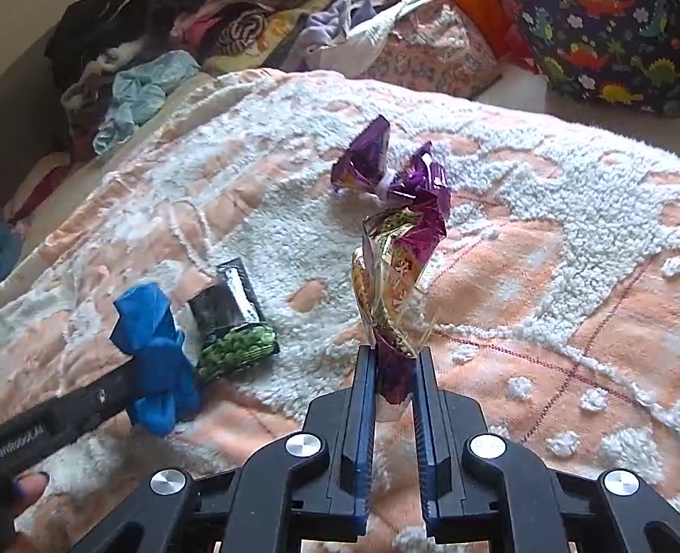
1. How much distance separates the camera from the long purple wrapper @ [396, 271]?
12.9 centimetres
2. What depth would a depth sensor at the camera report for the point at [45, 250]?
59.7 centimetres
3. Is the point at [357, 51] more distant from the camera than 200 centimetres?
nope
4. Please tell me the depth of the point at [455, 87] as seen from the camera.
122.1 centimetres
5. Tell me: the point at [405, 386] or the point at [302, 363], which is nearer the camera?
the point at [405, 386]
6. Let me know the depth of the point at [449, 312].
17.9 centimetres
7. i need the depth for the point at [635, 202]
16.7 centimetres
